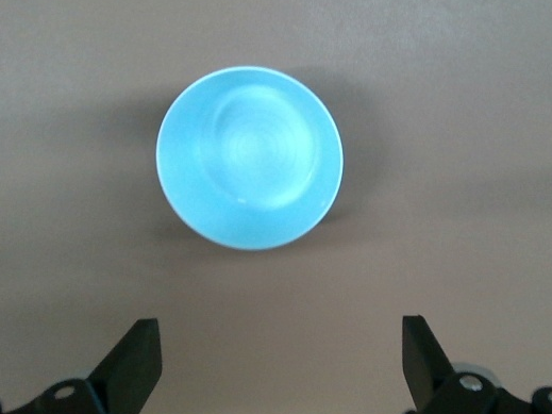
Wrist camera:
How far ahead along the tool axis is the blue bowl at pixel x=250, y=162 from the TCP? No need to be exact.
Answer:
Ignoring sideways offset, the blue bowl at pixel x=250, y=162 is ahead of the fingertips along the gripper's pointing direction by 16 centimeters.
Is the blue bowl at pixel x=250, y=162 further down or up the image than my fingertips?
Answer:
In the image, the blue bowl at pixel x=250, y=162 appears further up.
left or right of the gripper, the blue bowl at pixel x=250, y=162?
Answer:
To center on the blue bowl at pixel x=250, y=162, the arm must translate left.
